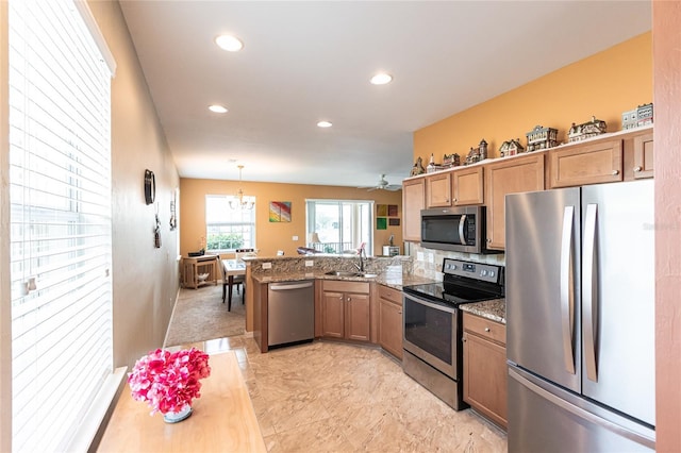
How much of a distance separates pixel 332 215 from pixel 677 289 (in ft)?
28.9

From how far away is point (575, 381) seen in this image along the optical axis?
5.10 ft

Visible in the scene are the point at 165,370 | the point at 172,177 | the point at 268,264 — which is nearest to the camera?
the point at 165,370

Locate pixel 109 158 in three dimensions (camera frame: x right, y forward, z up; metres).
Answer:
(-1.06, 1.46, 0.31)

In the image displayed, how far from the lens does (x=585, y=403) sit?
1.51 m

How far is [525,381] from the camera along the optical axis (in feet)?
5.97

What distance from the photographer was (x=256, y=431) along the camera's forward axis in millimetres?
1086

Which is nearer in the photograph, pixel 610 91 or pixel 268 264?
pixel 610 91

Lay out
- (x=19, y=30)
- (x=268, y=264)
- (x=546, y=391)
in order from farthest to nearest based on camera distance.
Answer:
(x=268, y=264)
(x=546, y=391)
(x=19, y=30)

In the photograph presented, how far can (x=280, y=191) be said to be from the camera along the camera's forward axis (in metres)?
8.59

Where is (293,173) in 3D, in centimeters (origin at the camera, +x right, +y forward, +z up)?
(-106, 715, 118)

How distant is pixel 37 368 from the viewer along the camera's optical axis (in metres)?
0.86

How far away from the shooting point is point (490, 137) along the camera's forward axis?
292 cm

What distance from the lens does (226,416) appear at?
1.15 meters

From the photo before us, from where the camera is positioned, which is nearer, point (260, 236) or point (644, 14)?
point (644, 14)

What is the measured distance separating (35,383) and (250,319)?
347cm

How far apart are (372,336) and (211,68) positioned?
122 inches

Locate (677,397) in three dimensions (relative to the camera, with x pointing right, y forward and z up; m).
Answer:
(0.77, 0.73, -0.39)

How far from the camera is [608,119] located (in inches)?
82.0

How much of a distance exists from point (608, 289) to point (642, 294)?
0.38 feet

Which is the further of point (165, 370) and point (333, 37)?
point (333, 37)

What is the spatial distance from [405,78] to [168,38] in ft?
5.39

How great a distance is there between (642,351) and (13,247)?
213 centimetres
